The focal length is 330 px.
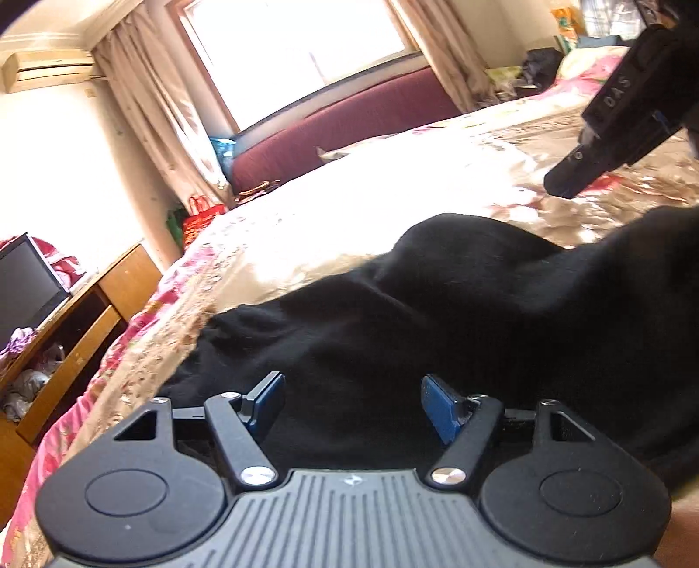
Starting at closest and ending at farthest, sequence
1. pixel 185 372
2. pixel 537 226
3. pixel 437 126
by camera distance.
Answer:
1. pixel 185 372
2. pixel 537 226
3. pixel 437 126

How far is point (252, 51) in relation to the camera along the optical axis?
68.30 inches

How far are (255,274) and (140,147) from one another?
2333 millimetres

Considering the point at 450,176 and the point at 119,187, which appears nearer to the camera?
the point at 450,176

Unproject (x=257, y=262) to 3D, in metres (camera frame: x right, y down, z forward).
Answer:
(-0.135, -0.058, 0.452)

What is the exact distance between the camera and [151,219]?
1.903m

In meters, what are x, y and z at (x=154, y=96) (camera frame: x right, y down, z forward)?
(-1.372, -1.439, 1.611)

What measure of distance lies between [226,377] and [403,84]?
2.083m

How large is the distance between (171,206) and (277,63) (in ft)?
4.279

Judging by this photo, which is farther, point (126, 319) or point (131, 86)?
point (131, 86)

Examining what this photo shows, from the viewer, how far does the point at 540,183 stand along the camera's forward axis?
350 millimetres

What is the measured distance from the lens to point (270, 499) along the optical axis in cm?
5.2

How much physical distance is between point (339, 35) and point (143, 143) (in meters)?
1.580

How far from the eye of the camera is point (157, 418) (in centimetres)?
7.6

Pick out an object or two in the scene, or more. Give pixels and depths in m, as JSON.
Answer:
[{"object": "floral bedspread", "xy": [393, 210], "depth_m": 0.453}, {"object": "red bag", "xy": [199, 219], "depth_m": 1.984}, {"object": "maroon couch", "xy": [341, 127], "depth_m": 1.831}]

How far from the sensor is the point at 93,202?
4.620 feet

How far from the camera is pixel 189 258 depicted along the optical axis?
2.798 feet

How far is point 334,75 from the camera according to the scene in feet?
6.097
